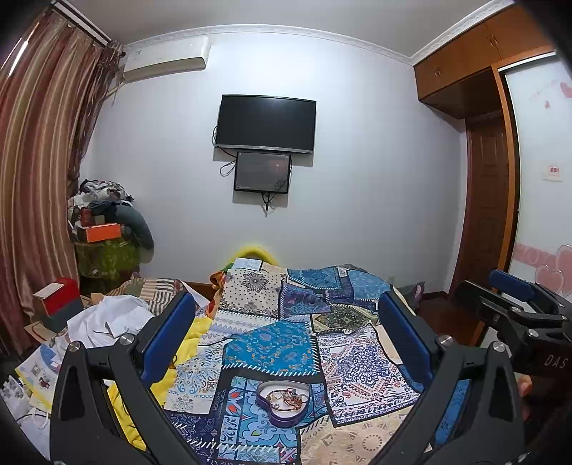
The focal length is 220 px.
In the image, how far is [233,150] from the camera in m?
1.557

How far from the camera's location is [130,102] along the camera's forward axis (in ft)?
4.515

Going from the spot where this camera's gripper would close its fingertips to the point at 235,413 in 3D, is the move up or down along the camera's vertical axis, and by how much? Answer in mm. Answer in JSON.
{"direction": "down", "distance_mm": 287}

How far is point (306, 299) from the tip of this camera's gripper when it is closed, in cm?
78.9

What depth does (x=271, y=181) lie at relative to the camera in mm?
1548

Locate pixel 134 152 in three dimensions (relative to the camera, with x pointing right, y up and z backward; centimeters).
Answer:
(-130.6, 66.9, -146.4)

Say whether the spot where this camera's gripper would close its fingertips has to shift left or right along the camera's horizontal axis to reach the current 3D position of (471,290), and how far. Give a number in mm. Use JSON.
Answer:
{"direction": "right", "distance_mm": 116}

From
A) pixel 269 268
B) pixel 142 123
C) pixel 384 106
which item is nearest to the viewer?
pixel 269 268

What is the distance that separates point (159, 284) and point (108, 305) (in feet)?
1.260

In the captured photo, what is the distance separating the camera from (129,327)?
1.971ft

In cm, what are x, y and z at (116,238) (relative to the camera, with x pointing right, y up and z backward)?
(-121.5, -5.7, -121.9)

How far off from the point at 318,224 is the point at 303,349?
1.294 metres

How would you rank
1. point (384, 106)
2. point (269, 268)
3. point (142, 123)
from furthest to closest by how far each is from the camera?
1. point (384, 106)
2. point (142, 123)
3. point (269, 268)

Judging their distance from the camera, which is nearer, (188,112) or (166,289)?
(166,289)

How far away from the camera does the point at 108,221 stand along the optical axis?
1.167 m

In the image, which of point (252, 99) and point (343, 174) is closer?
point (252, 99)

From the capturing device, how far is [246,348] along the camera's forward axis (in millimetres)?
453

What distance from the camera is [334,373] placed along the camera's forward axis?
389 millimetres

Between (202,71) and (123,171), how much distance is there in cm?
109.5

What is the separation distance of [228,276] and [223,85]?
1.522 metres

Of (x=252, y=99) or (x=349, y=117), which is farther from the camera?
(x=349, y=117)

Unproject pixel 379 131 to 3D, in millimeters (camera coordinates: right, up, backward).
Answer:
(786, 848, -1625)

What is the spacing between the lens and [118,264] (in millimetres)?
1233

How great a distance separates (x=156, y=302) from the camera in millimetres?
906

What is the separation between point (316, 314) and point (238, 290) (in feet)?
0.994

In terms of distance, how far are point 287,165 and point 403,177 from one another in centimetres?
103.5

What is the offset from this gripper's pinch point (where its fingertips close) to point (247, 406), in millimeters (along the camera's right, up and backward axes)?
(-71, -283, -169)
